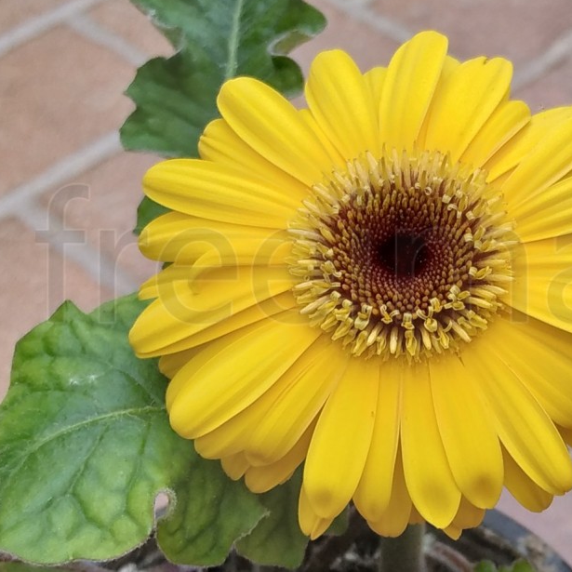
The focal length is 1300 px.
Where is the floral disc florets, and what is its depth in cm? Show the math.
Pixel: (403, 254)
Endpoints: (295, 274), (511, 233)
Apparent size = sqrt((511 - 295)^2 + (274 - 233)^2) = 220 px
True size: about 4.1 cm
Distance = focal length * true size / apparent size = 1300 * 4.1 / 220 = 24.2 cm
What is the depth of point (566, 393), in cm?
21.7
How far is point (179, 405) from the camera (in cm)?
21.6
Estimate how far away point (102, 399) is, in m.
0.238
